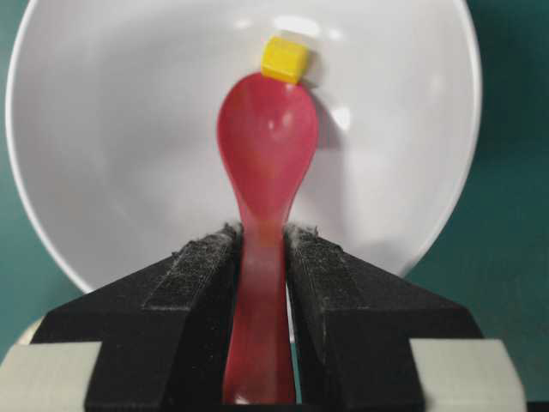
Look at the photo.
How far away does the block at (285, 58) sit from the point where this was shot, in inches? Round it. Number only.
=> 8
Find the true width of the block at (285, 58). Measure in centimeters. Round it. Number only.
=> 2
